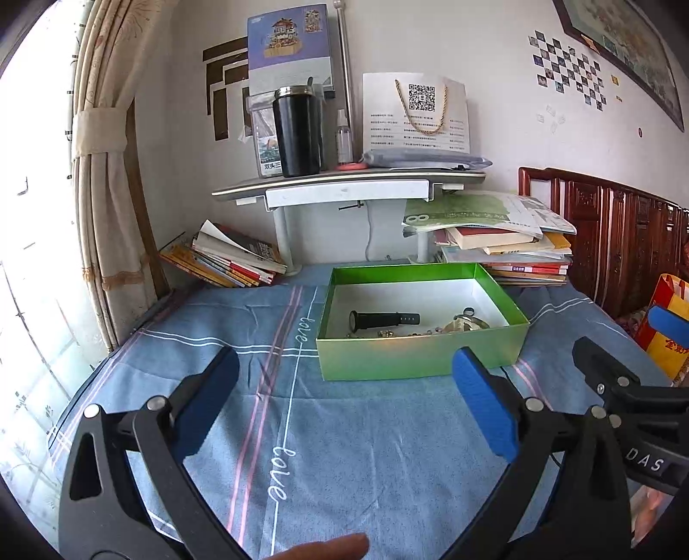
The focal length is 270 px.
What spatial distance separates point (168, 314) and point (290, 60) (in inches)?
25.09

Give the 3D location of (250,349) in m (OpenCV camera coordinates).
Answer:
(-0.151, 0.122, 0.396)

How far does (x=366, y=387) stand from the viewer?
31.6 cm

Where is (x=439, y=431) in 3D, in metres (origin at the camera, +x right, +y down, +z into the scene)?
(0.105, 0.174, 0.241)

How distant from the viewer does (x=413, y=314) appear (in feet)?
1.345

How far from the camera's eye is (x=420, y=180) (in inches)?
14.30

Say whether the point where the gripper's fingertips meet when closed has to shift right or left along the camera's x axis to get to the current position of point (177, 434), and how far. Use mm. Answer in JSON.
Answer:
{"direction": "left", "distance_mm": 51}

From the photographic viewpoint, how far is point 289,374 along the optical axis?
34.7 cm

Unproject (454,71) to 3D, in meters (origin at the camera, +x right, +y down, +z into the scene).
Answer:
(0.295, -0.540, 0.508)

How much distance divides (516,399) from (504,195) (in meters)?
0.579

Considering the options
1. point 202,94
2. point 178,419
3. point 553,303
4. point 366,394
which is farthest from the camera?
point 202,94

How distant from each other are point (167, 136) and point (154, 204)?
211 millimetres

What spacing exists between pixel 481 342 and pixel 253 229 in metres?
0.615

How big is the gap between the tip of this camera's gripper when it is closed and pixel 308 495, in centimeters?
18.9

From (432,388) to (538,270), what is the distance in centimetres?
37.8

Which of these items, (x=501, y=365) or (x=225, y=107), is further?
(x=225, y=107)

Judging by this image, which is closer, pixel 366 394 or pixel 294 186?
pixel 366 394

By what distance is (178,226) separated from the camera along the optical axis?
63.2cm

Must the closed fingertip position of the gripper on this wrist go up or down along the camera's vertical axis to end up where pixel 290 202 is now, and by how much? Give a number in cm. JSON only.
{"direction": "up", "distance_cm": 14.1}

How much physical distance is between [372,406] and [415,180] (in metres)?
0.313

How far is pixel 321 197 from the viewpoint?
0.378 meters

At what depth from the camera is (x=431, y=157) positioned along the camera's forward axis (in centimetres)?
40.1

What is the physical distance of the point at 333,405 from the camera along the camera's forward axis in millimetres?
294

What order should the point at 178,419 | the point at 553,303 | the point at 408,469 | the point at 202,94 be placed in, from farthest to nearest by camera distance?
the point at 202,94 → the point at 553,303 → the point at 408,469 → the point at 178,419

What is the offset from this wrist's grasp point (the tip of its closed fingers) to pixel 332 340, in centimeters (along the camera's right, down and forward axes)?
(-1.3, 4.2, 16.7)

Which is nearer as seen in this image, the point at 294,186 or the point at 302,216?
the point at 294,186

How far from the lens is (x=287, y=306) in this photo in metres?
0.510
